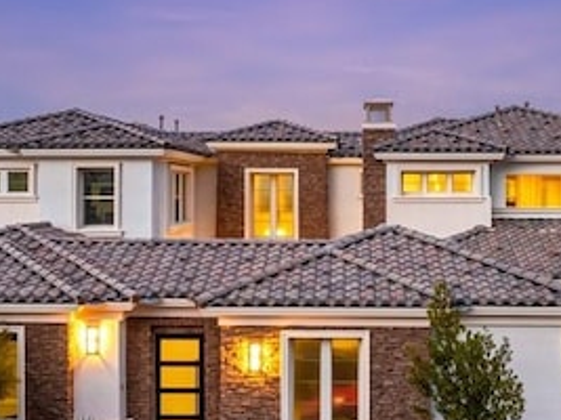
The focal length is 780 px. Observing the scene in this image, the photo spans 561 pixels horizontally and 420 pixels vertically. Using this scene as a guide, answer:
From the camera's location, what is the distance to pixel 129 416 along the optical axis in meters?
16.4

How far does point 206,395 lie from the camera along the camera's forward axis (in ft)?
54.0

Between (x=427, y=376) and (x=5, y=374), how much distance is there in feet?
24.5

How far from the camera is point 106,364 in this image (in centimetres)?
1600

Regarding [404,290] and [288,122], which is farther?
[288,122]

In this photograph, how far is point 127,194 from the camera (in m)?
23.6

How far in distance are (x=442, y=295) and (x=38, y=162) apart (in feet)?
49.2

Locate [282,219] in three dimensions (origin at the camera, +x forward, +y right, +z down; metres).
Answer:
(28.47, 0.11, 0.33)

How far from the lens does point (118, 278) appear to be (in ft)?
56.3

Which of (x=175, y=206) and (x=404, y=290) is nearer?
(x=404, y=290)

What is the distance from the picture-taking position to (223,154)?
1107 inches

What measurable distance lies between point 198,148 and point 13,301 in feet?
40.5

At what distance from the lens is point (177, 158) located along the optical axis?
24936 millimetres

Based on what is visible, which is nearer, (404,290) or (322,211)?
(404,290)

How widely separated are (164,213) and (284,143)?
5617mm

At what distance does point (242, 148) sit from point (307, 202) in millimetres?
3054

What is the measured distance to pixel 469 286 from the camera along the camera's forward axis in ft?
51.7

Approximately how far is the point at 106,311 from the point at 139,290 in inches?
33.8

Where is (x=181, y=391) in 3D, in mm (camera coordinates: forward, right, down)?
(16615, -2055, 3820)

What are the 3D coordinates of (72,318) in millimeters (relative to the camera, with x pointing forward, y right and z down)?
(15698, -4090, 2132)

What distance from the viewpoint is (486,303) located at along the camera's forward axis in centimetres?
1504
